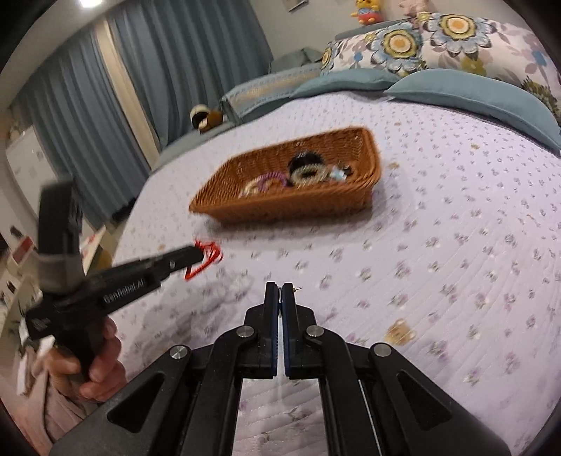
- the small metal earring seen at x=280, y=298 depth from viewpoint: 0.109 m
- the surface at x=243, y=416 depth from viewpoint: 0.119 m
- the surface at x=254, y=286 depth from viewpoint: 0.232 m
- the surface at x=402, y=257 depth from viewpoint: 0.186 m
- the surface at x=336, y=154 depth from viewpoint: 0.355 m
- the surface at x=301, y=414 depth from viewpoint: 0.113 m
